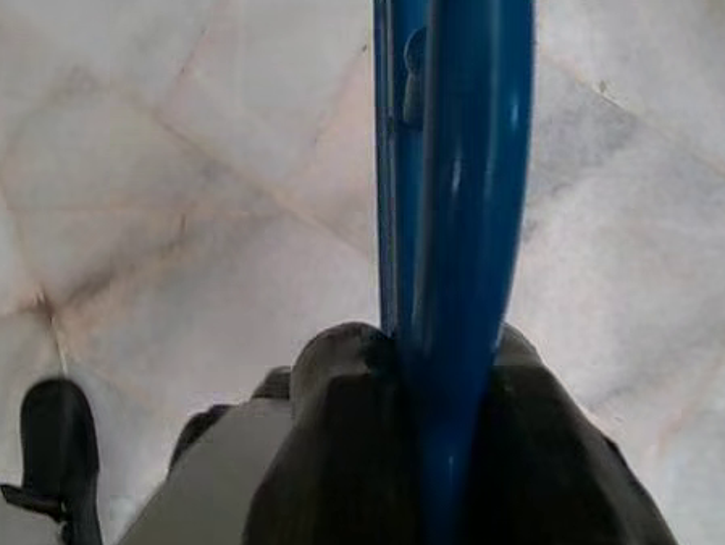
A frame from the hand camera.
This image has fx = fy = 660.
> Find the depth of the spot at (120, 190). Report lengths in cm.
From the viewpoint of this photo, the spot at (120, 190) is 63.3 cm away.
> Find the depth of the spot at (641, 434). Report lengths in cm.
From the viewpoint of this photo, the spot at (641, 434) is 64.7 cm away.
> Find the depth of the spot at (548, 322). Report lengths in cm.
From the viewpoint of this photo, the spot at (548, 322) is 64.4 cm away.
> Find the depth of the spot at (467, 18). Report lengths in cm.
From the viewpoint of this photo, the spot at (467, 18) is 6.2 cm away.
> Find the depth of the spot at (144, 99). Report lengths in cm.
From the viewpoint of this photo, the spot at (144, 99) is 63.3 cm away.
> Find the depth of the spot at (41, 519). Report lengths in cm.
From the viewpoint of this photo, the spot at (41, 519) is 50.9 cm away.
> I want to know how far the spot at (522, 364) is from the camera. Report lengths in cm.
The camera's distance to the spot at (522, 364) comes out to 7.5 cm.
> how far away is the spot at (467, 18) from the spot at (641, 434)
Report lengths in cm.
The distance separating the spot at (641, 434) and the spot at (467, 18) is roughly 66.4 cm.
